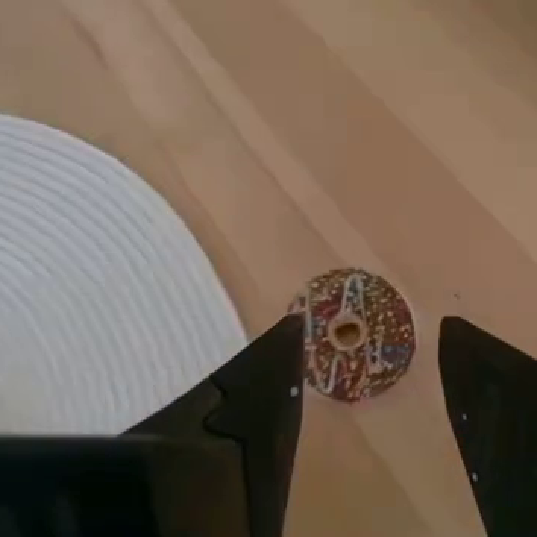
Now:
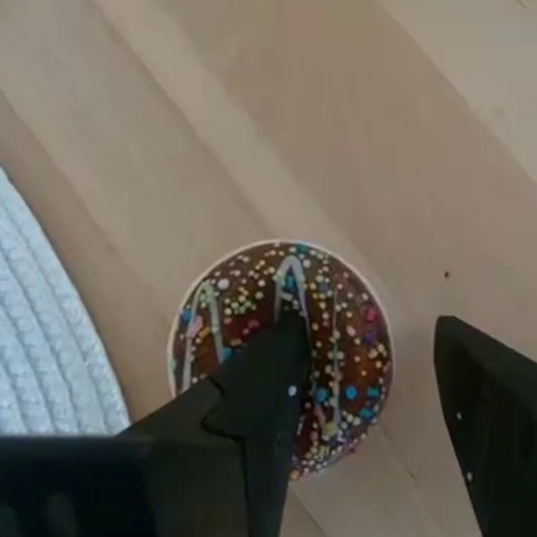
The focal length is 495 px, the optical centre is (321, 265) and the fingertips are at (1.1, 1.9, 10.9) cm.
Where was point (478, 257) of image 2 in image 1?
[476, 283]
